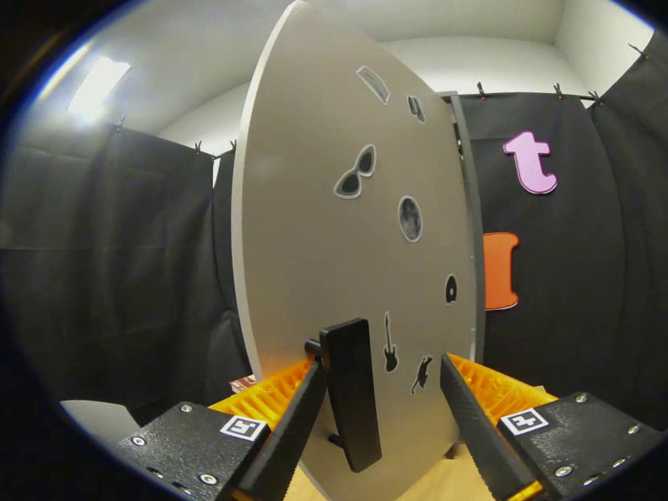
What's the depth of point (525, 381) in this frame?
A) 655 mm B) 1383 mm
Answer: A)
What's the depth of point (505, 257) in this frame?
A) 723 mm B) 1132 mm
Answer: A)
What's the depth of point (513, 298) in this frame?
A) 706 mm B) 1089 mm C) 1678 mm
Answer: A)
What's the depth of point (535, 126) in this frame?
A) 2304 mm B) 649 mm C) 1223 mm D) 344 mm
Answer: B)
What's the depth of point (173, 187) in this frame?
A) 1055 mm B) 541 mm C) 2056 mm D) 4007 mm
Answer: A)
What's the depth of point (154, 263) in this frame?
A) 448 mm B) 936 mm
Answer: B)
